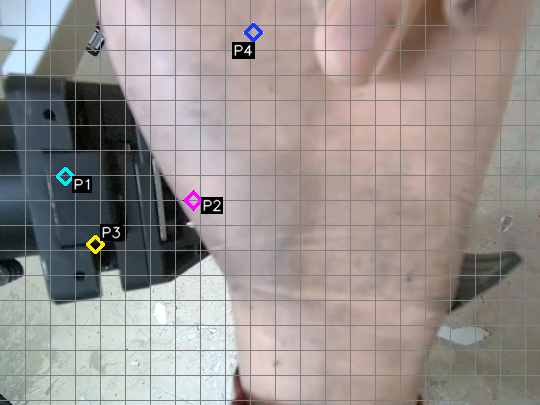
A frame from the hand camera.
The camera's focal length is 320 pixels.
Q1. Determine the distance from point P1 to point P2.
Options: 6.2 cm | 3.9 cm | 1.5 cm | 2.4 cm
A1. 6.2 cm

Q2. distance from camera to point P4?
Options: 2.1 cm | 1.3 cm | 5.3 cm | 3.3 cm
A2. 5.3 cm

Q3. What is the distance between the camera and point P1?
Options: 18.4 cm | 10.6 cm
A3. 10.6 cm

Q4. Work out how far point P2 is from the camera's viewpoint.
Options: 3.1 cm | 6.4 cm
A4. 6.4 cm

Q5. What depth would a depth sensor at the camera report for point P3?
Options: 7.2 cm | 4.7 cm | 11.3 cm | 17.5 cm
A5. 11.3 cm

